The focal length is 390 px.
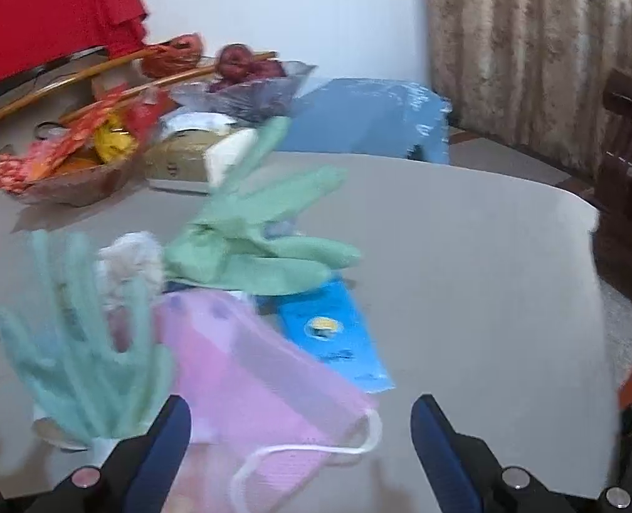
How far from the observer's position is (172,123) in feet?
1.47

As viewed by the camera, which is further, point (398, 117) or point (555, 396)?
point (398, 117)

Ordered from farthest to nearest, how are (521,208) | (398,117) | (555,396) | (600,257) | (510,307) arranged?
(600,257), (398,117), (521,208), (510,307), (555,396)

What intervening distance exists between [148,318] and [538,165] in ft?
6.49

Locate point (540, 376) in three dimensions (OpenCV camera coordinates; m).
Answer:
(0.130, 0.064, 0.185)

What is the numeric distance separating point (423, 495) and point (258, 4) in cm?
202.5

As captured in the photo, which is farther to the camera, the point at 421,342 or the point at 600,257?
the point at 600,257

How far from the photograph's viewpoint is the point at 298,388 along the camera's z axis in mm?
167

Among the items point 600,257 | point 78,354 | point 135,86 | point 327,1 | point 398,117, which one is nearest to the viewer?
point 78,354

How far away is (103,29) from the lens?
40.64 inches

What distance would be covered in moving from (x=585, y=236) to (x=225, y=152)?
1.258ft

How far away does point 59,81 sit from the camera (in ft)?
3.12

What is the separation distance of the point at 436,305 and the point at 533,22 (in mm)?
2022

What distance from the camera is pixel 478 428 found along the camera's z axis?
0.544 feet

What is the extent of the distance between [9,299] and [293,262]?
1.047 ft

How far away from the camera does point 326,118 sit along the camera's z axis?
63.7 cm

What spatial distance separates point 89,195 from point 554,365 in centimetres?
53.9

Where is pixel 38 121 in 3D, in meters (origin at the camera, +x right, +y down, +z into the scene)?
(-1.168, -0.628, 1.264)

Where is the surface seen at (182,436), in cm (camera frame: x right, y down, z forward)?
(-3.9, 5.2, 9.8)

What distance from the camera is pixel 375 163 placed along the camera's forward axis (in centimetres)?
43.5

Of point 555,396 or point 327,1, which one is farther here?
point 327,1

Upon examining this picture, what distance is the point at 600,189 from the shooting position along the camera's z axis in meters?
0.89

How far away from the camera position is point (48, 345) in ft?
0.48
